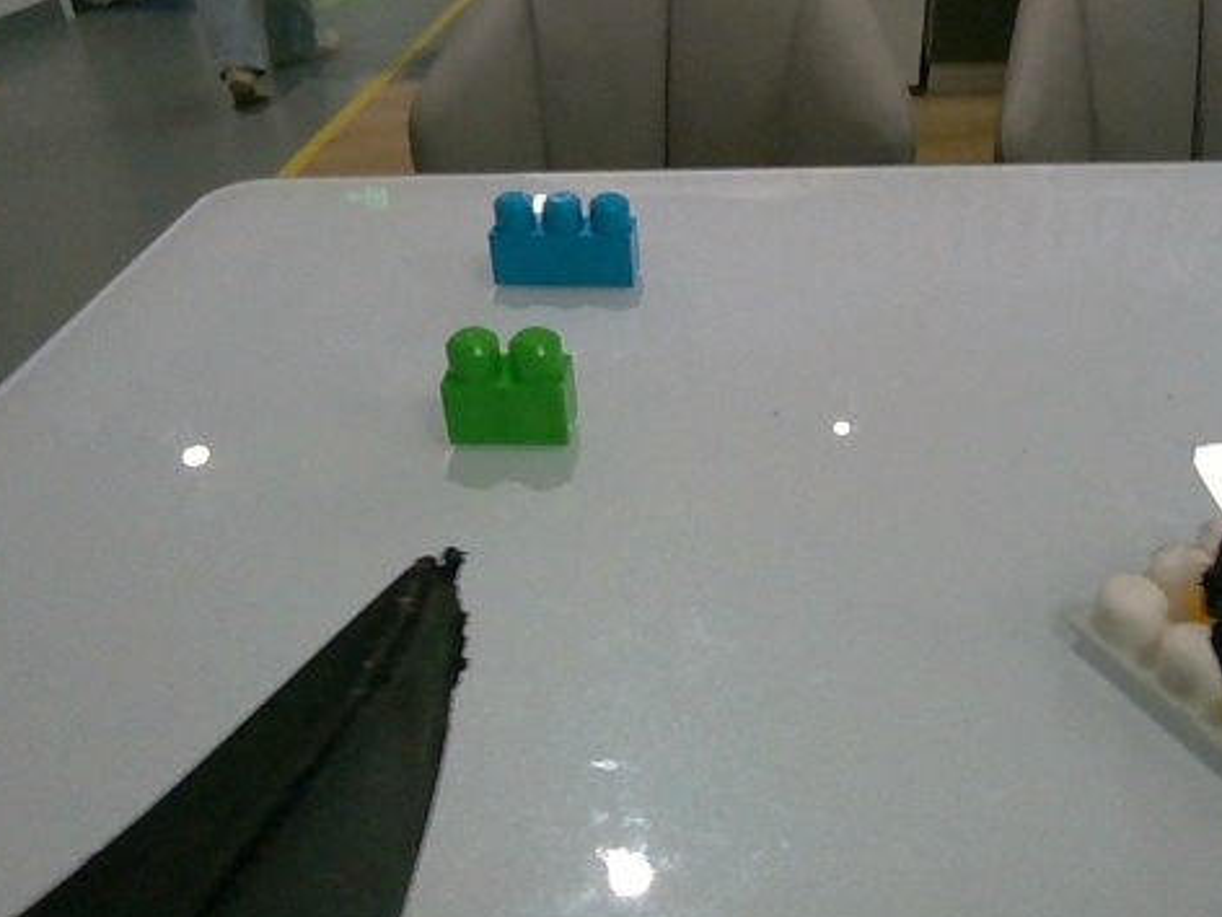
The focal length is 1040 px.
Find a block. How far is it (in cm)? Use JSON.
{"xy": [552, 249], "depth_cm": 68.7}
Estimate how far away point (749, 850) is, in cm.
35.4
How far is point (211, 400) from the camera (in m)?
0.60
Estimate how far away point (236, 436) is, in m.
0.57
